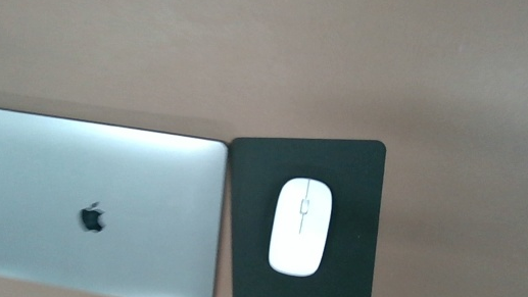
The silver laptop appears at a camera distance of 454 mm.
Measured across, the white mouse comes to 58 mm.
The silver laptop at (101, 209) and the white mouse at (301, 220) sit about 229 mm from each other.
